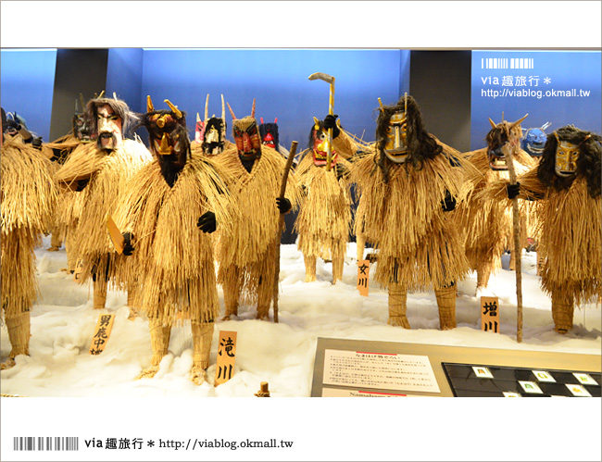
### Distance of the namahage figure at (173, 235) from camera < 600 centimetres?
yes

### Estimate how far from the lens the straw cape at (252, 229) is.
I'd estimate 371 centimetres.

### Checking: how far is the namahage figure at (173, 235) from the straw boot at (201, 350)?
approx 83 centimetres

